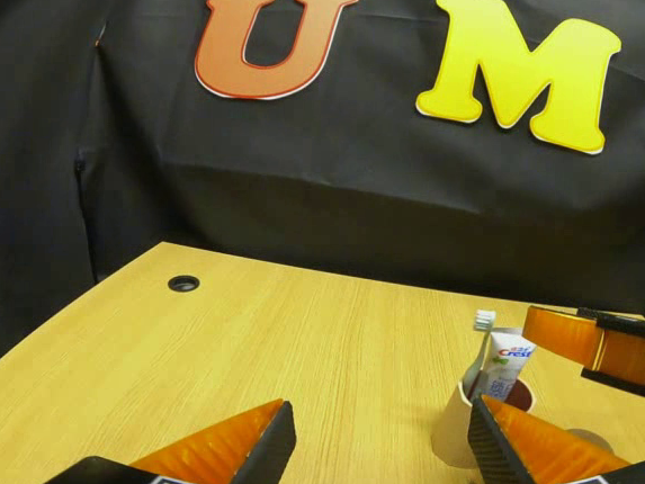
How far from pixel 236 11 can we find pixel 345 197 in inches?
17.91

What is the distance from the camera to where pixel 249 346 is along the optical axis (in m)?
0.429

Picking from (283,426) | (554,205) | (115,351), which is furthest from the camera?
(554,205)

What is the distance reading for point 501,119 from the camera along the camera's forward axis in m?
0.503

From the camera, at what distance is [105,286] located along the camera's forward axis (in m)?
0.502

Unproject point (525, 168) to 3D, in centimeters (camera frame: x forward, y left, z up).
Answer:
(52.2, -33.2, 14.7)

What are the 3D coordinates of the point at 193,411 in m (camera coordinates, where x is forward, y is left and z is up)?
(0.313, 0.140, -0.189)

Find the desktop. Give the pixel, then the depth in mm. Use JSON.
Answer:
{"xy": [303, 343], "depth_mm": 447}

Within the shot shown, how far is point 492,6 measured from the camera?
430 millimetres

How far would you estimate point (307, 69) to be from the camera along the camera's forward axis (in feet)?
1.791

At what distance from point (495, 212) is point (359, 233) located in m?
0.241

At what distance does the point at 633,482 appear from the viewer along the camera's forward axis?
44mm

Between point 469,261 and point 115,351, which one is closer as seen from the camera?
point 115,351

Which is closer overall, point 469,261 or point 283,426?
point 283,426

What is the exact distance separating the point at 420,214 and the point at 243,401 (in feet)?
1.404

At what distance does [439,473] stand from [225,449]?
26.8cm

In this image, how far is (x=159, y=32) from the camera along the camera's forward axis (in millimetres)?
522

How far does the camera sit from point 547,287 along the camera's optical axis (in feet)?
1.967
